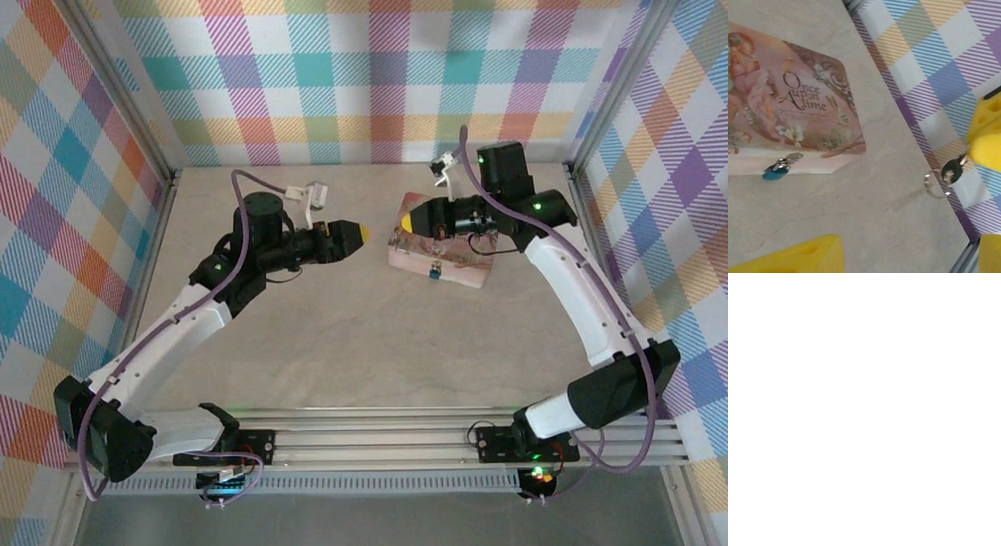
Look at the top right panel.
finger-to-box seen at <756, 92> gap: 33.4 cm.
end effector to the small silver key seen at <953, 171> axial: 6.1 cm.
gap fingertips the padlock seen at <776, 171>: 33.5 cm.
L/R offset from the gripper to the small silver key seen at <953, 171>: Right by 2.2 cm.
